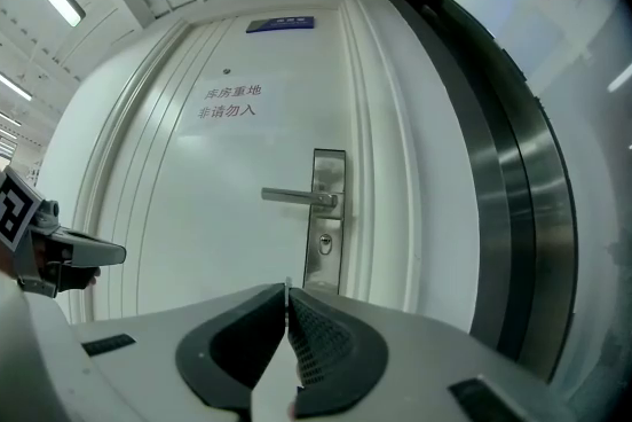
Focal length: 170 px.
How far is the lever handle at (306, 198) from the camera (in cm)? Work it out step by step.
Actual size: about 13.3 cm
Edges: (261, 194), (337, 201)
Apparent size = sqrt((337 - 261)^2 + (201 - 194)^2) = 76 px
Depth = focal length * actual size / apparent size = 170 * 13.3 / 76 = 29.8 cm
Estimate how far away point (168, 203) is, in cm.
39.0
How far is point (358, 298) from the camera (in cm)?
27.3
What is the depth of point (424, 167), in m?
0.317
